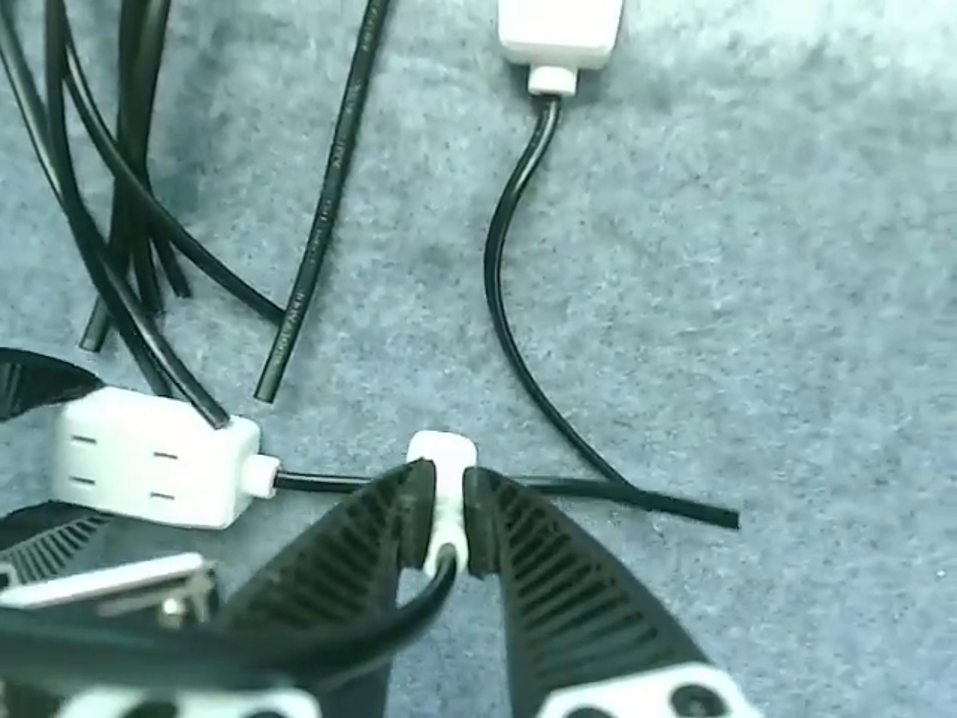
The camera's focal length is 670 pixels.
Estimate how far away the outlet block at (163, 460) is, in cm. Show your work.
Real size ≈ 3.1 cm
Edges: (150, 522), (176, 400)
Size in the image = √((176 - 150)² + (522 - 400)²) = 125 px
Distance = focal length · real size / size in the image = 670 · 3.1 / 125 = 16.6 cm
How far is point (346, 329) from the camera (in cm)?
18.8
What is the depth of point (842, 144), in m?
0.176
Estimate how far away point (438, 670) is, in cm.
20.7
